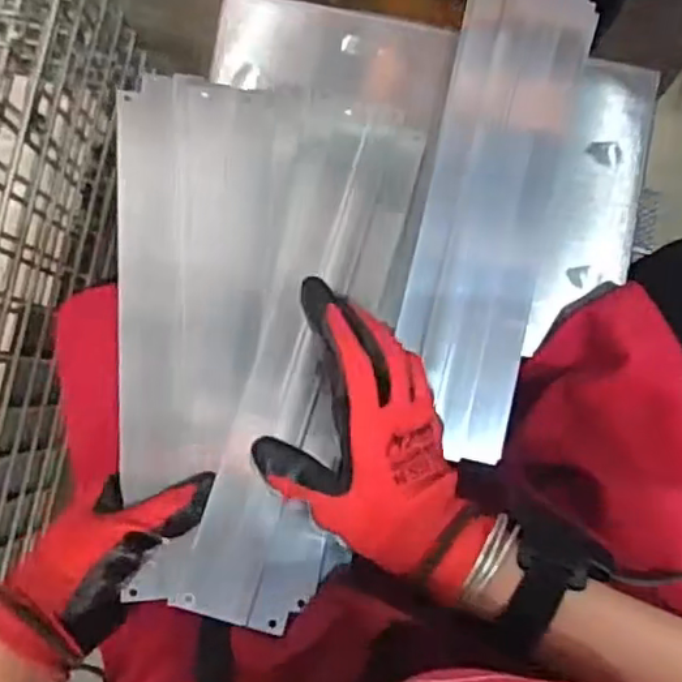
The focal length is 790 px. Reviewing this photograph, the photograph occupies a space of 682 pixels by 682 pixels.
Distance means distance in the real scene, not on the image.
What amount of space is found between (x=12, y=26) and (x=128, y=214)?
0.21 m

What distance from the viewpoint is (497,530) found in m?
0.41

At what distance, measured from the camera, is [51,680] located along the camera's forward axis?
40.6cm

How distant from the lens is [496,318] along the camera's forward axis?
54.3 cm

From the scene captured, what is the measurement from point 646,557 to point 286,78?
15.40 inches

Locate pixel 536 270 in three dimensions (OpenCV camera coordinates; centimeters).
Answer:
(13.7, -4.9, 54.8)

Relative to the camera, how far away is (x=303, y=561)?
44.5 centimetres

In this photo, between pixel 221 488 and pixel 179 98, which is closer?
pixel 221 488

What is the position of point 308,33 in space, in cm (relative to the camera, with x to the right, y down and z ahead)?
(-2.2, -20.9, 54.3)

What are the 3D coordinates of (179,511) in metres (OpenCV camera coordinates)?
(-0.088, 0.093, 0.426)

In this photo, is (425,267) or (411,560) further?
(425,267)

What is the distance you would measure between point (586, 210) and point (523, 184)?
51mm

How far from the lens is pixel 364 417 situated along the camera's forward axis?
40.3cm

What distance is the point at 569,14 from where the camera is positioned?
0.53 meters

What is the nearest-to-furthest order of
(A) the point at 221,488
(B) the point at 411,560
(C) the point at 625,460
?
(B) the point at 411,560 → (A) the point at 221,488 → (C) the point at 625,460

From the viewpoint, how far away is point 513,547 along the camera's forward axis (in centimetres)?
39.5

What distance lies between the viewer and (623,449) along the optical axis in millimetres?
500

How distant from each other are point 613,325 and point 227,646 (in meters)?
0.32

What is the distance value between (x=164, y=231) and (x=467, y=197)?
204mm

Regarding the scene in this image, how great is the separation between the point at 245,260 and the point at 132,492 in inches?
6.20

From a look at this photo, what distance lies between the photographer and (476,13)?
1.807 ft

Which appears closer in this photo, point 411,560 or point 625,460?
point 411,560

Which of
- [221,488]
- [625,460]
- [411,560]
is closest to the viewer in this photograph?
[411,560]
